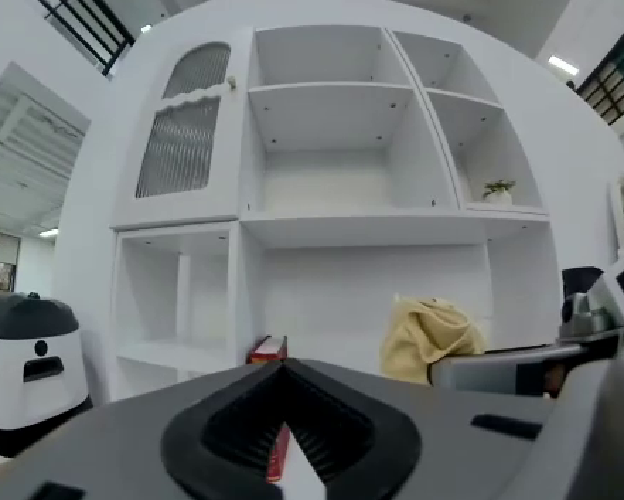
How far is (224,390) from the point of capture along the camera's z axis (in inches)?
2.87

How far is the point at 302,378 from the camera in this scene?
0.297 feet

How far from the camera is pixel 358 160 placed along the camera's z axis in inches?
25.39

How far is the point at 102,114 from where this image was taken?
0.886 m

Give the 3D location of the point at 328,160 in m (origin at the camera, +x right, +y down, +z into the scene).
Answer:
(0.057, -0.277, 0.642)

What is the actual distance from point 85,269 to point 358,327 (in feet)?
3.922

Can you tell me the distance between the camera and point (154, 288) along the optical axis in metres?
0.435

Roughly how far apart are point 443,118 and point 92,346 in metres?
1.545

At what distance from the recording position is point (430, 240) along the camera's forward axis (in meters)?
0.536

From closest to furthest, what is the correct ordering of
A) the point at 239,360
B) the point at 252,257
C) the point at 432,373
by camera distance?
the point at 432,373, the point at 239,360, the point at 252,257

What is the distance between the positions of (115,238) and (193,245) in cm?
17.3

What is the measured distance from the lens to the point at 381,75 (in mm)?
570

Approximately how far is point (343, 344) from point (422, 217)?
0.383m

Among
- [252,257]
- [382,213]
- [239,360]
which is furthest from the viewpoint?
[252,257]

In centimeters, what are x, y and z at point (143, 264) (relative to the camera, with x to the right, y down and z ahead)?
(-38.5, 3.4, 40.0)

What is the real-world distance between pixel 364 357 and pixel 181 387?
0.570 meters

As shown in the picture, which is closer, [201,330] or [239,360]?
[239,360]

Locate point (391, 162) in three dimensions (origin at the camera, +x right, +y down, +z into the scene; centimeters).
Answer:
(24.8, -26.7, 62.4)

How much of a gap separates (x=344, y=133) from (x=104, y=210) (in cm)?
109.9

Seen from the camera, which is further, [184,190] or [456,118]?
[456,118]

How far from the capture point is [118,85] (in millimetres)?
932

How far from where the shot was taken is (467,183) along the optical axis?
63.6 cm

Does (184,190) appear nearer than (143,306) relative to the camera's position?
Yes
